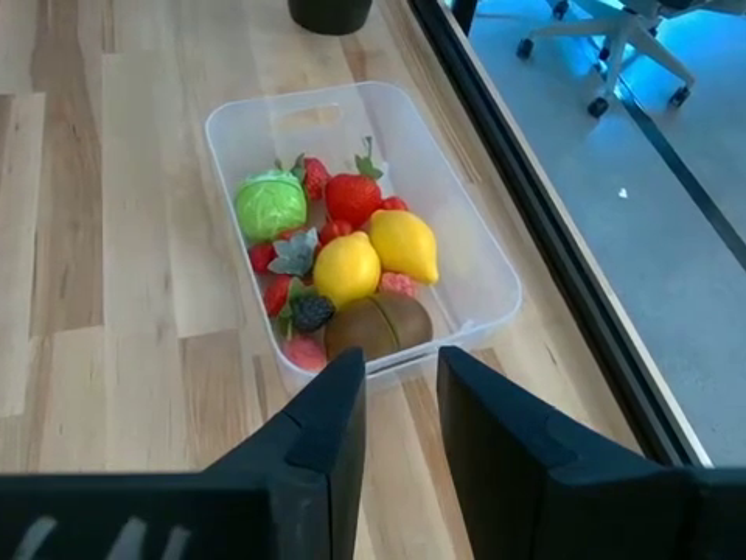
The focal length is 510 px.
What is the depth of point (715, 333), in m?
1.41
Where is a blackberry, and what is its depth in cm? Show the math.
Position in the image: (311, 305)
Endpoints: (292, 314), (331, 314)
Size in the image = 331 - 292 = 39 px
Real size ≈ 2.4 cm
Depth = focal length * real size / size in the image = 510 * 2.4 / 39 = 31.4 cm
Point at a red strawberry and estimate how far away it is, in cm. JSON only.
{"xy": [260, 251], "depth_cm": 34.0}
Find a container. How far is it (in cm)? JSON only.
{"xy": [317, 123], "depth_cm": 40.1}
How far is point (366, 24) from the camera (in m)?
0.52
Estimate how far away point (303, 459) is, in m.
0.06
